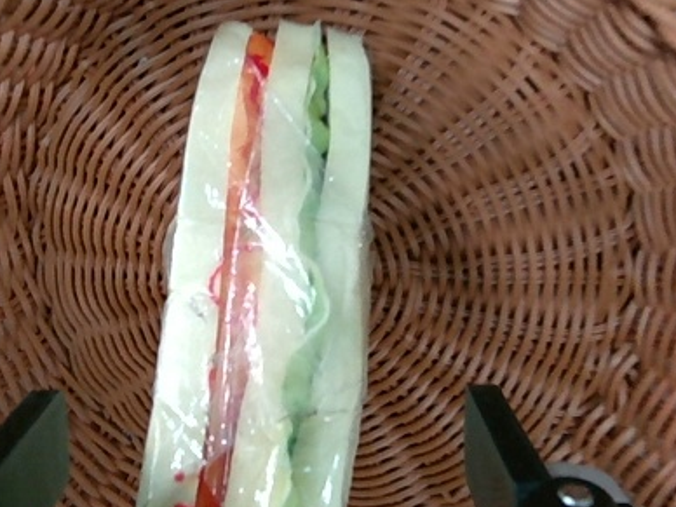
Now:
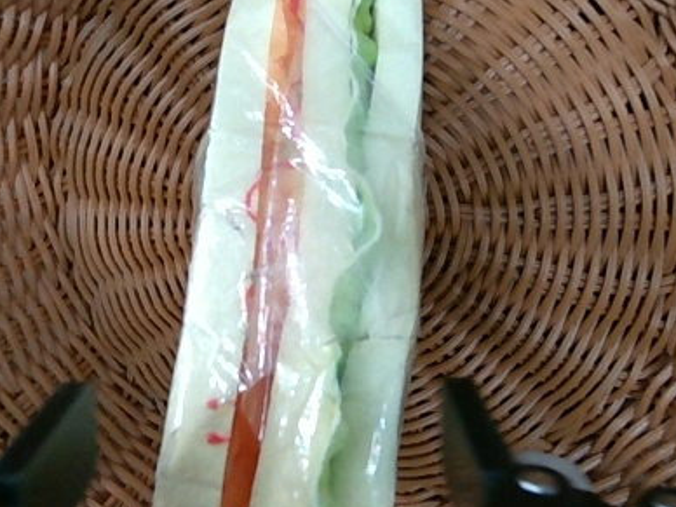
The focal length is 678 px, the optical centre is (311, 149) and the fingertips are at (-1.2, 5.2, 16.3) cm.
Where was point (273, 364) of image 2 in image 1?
[233, 439]
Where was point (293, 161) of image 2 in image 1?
[251, 244]
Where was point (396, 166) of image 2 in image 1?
[344, 250]
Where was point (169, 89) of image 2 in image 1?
[141, 153]
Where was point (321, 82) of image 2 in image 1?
[278, 171]
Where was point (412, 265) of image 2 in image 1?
[357, 342]
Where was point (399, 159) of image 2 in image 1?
[347, 243]
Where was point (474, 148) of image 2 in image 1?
[422, 212]
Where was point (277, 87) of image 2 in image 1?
[238, 176]
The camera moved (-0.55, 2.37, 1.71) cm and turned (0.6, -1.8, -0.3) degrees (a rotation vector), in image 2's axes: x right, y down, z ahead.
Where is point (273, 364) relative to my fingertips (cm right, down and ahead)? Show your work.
In image 1: (233, 439)
Lens distortion: small
Corrected for the turn = (233, 439) rotated by (-0.6, 1.8, 0.3) degrees = (253, 446)
Parallax in y = 446 − 364 = 82 px
Pixels from centre = 446 − 149 = 297 px
Depth = (focal length × move down − pixels from centre × move ahead) / parallax = (678 × 2.37 − 297 × 1.71) / 82 = (1606.86 − 507.87) / 82 = 1098.99 / 82 = 13.4 cm
Right of the camera = (x − centre x) × depth / focal length = (273 − 311) × 13.4 / 678 = -0.8 cm
Down from the camera = (y − centre y) × depth / focal length = (364 − 149) × 13.4 / 678 = 4.2 cm
From the fingertips = (right, down, depth) − fingertips = (-0.8, 4.2, 13.4) − (-1.2, 5.2, 16.3) = (0.4, -1.0, -2.9) cm
Would the fingertips close on that exact spot? maybe
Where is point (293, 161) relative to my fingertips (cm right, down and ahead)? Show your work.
In image 1: (251, 244)
Lens distortion: small
Corrected for the turn = (251, 244) rotated by (-0.6, 1.8, 0.3) degrees = (272, 251)
Parallax in y = 251 − 161 = 90 px
Pixels from centre = 251 − 149 = 102 px
Depth = (focal length × move down − pixels from centre × move ahead) / parallax = (678 × 2.37 − 102 × 1.71) / 90 = (1606.86 − 174.42) / 90 = 1432.44 / 90 = 15.9 cm
Right of the camera = (x − centre x) × depth / focal length = (293 − 311) × 15.9 / 678 = -0.4 cm
Down from the camera = (y − centre y) × depth / focal length = (161 − 149) × 15.9 / 678 = 0.3 cm
From the fingertips = (right, down, depth) − fingertips = (-0.4, 0.3, 15.9) − (-1.2, 5.2, 16.3) = (0.8, -4.9, -0.4) cm
Would the fingertips close on that exact spot? no
